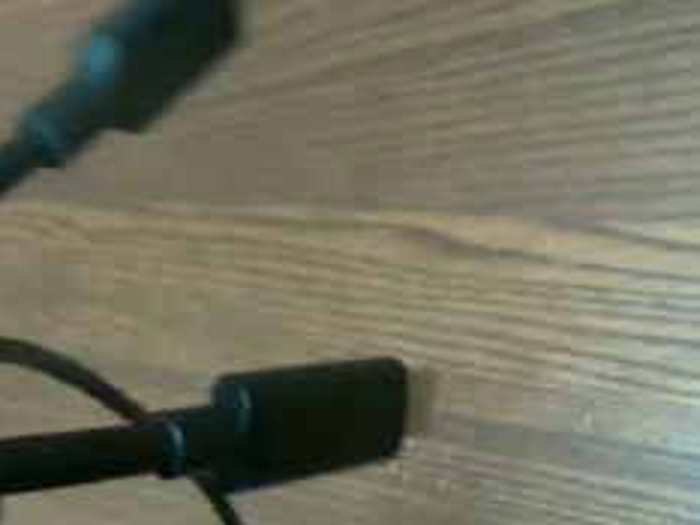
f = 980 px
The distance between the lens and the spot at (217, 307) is 407 mm.
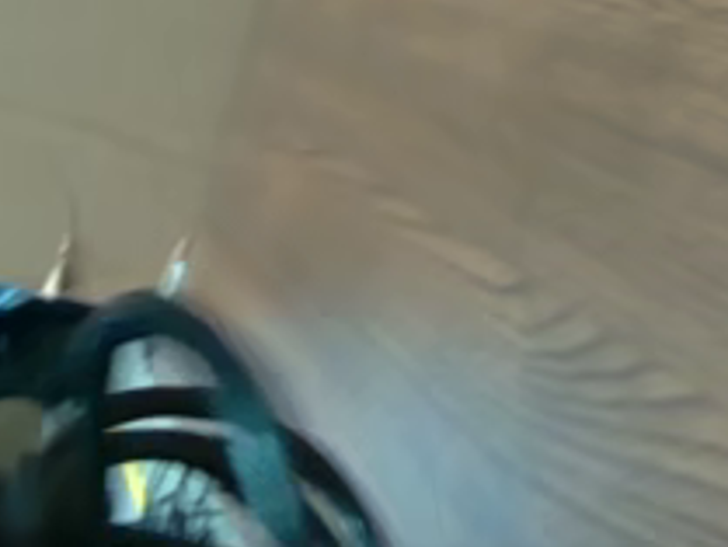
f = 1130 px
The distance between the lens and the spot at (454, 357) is 611 mm.
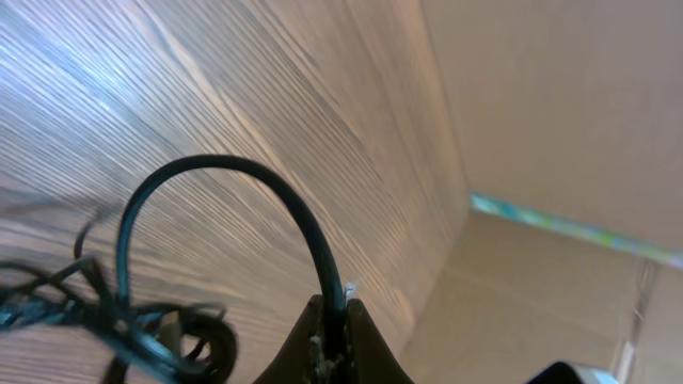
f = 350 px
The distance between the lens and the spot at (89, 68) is 260 mm.
